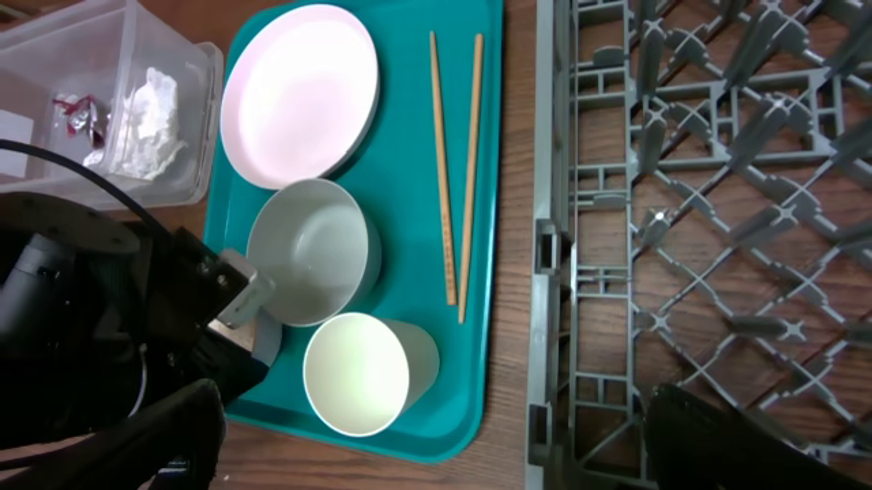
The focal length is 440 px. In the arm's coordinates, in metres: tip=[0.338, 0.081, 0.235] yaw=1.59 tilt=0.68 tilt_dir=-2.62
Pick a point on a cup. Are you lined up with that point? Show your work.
Cup: pixel (357, 374)
Where the gripper would land if it went straight down: (534, 352)
Gap right in the image ≈ -0.118 m
Gap up in the image ≈ -0.022 m
Image right, in the arm's axes = (cos(yaw), sin(yaw)) = (cos(1.59), sin(1.59)) = (-0.019, 1.000)
Image up, in the arm's axes = (-sin(yaw), cos(yaw)) = (-1.000, -0.019)
Move = gap right · image right + gap up · image up = -0.118 · (-0.019, 1.000) + (-0.022) · (-1.000, -0.019) = (0.024, -0.118) m
New position = tip + move = (0.338, 0.081) + (0.024, -0.118) = (0.362, -0.037) m
Distance to move = √(0.024² + (-0.118)²) = 0.120 m
Lined up (within 0.02 m)? 0.120 ≥ 0.02, so no
